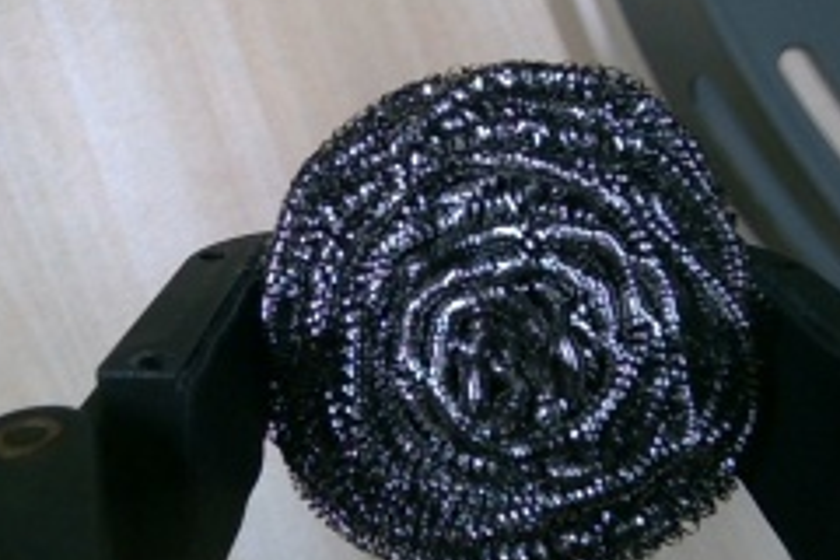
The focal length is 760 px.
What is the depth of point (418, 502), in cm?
7.9
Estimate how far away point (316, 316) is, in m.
0.080
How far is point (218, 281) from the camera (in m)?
0.084
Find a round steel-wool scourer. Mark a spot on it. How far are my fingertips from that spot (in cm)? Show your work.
Where the fingertips would meet: at (471, 274), depth ≈ 11.2 cm
Round steel-wool scourer: at (509, 292), depth ≈ 7.6 cm
Ahead = object depth − fingertip depth = 7.6 − 11.2 = -3.6 cm
Right of the fingertips ≈ 0.1 cm
Down from the fingertips ≈ 0.0 cm
Distance = √(ahead² + right² + down²) = √((-3.6)² + 0.1² + 0.0²) = 3.6 cm
